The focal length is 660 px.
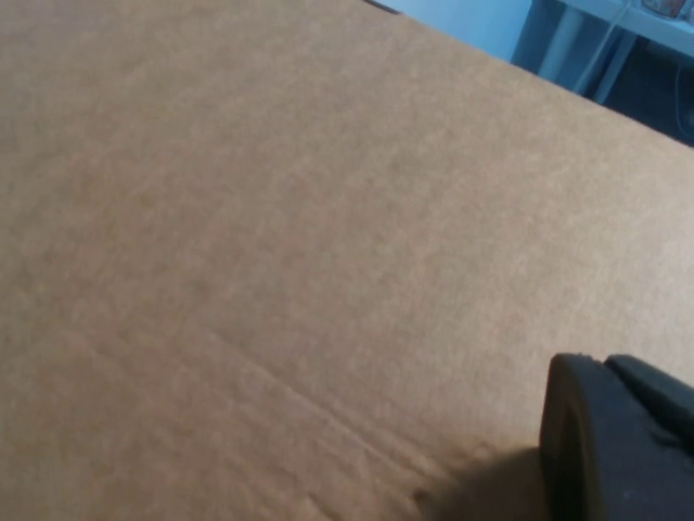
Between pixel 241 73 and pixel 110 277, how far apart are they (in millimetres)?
120

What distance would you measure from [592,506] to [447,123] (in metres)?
0.222

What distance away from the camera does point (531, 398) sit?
0.627 ft

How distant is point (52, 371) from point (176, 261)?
0.160 ft

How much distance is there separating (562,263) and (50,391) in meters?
0.166

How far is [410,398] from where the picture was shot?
0.184 meters

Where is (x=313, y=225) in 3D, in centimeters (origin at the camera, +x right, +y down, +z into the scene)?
(-1.2, -1.4, 22.4)

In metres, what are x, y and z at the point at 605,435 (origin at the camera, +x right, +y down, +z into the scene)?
(0.034, 0.022, 0.087)

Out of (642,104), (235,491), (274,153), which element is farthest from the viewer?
(642,104)

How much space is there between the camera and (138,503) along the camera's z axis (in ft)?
0.504

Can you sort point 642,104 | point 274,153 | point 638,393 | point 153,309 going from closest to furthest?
1. point 638,393
2. point 153,309
3. point 274,153
4. point 642,104

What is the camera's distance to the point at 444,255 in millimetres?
224

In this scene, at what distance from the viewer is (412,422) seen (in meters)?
0.179

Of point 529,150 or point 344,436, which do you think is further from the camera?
point 529,150

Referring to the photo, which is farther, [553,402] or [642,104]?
[642,104]

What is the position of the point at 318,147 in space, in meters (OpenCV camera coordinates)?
(-0.012, -0.046, 0.253)

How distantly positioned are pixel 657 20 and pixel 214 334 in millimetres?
1487

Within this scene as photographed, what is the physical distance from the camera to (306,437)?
0.171 metres

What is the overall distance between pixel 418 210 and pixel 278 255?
0.057 meters

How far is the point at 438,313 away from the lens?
0.679ft

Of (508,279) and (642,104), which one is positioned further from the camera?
(642,104)

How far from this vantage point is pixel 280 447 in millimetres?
168

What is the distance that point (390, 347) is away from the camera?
19.5 centimetres
